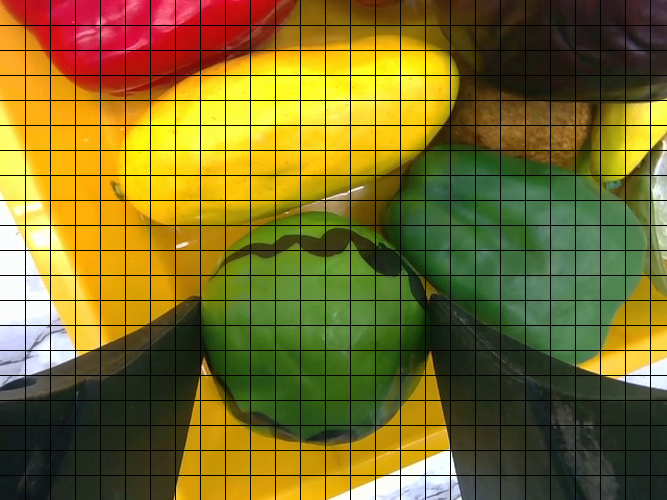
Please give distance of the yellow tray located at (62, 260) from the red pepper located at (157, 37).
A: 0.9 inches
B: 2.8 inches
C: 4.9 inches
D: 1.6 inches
B
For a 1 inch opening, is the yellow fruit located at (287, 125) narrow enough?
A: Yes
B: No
B
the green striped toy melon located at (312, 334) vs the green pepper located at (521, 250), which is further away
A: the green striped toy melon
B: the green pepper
B
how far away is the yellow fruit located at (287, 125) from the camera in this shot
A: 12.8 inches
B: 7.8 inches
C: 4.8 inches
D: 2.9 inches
C
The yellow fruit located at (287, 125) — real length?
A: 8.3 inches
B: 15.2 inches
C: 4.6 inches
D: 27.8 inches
C
